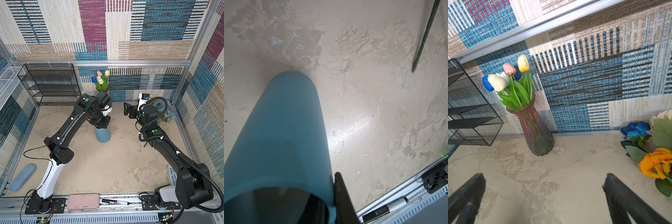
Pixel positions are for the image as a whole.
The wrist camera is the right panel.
Lining up the fingers on the tulips at (510, 73) means moving them 10 cm to the left and 1 cm up.
For the fingertips to be even with the cream sunflower at (671, 116), the arm must advance 20 cm.
Aligning the TCP with the cream sunflower at (671, 116) requires a shift to the right.
Along the tool axis, the orange flower at (655, 161) sits beyond the tool tip by 13 cm.
From the end effector fingertips to the deep-blue rose at (635, 129) it is 39 cm.
